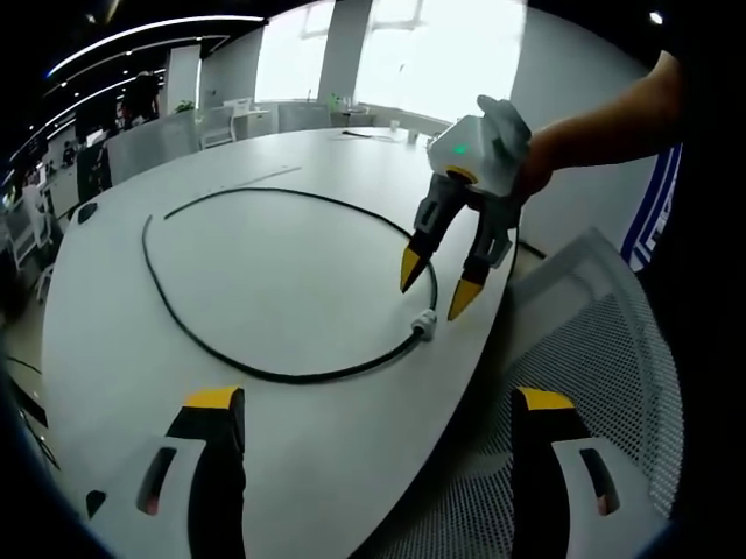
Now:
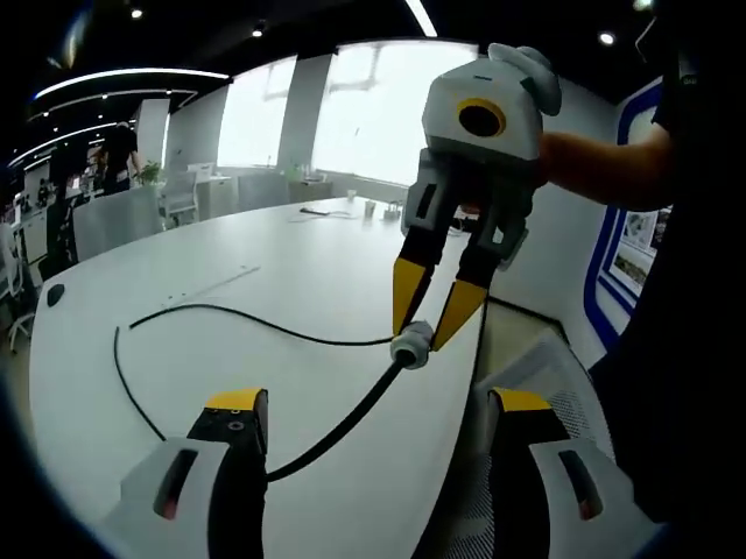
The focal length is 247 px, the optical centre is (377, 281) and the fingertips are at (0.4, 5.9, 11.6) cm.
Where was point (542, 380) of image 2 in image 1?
[585, 272]
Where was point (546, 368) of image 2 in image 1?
[588, 261]
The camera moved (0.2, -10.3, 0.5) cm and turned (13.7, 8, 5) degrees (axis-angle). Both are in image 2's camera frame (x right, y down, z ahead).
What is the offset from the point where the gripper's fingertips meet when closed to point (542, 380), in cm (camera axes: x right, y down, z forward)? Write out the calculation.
Same point in image 1: (585, 272)
Lens distortion: too large to triangulate
Depth by eye ≈ 25.3 cm
Right of the camera ≈ 21.8 cm
Down from the camera ≈ 13.0 cm
From the fingertips = (right, down, depth) − fingertips = (21.8, 13.0, 25.3) − (0.4, 5.9, 11.6) = (21.4, 7.1, 13.7) cm
Would the fingertips close on that exact spot? no
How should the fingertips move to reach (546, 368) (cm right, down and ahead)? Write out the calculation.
Same point in image 1: (588, 261)
Lens distortion: too large to triangulate
Depth by eye ≈ 25.8 cm
Right of the camera ≈ 22.5 cm
Down from the camera ≈ 11.6 cm
From the fingertips = (right, down, depth) − fingertips = (22.5, 11.6, 25.8) − (0.4, 5.9, 11.6) = (22.1, 5.7, 14.2) cm
Would the fingertips close on that exact spot? no
